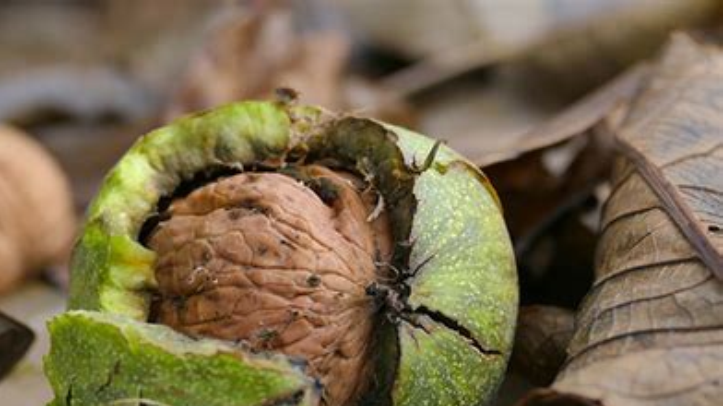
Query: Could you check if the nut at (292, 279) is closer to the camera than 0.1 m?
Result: no
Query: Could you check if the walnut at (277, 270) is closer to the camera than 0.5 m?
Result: yes
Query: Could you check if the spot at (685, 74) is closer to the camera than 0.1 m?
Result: no
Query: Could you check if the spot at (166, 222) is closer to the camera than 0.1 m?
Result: no
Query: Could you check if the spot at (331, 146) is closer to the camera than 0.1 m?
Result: no
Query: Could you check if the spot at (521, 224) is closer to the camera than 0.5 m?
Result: yes
